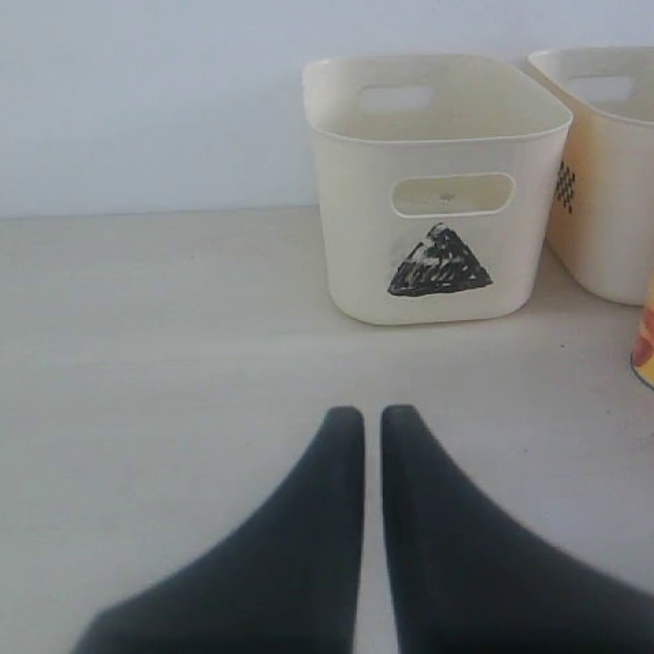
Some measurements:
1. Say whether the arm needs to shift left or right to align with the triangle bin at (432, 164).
right
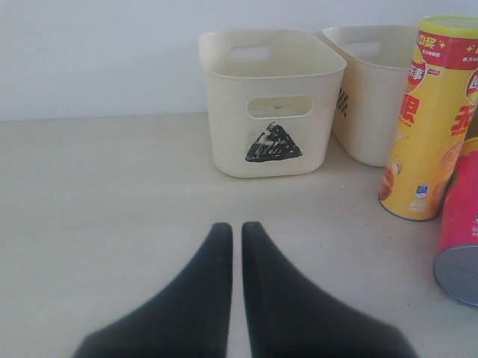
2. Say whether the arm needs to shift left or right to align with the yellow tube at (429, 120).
right
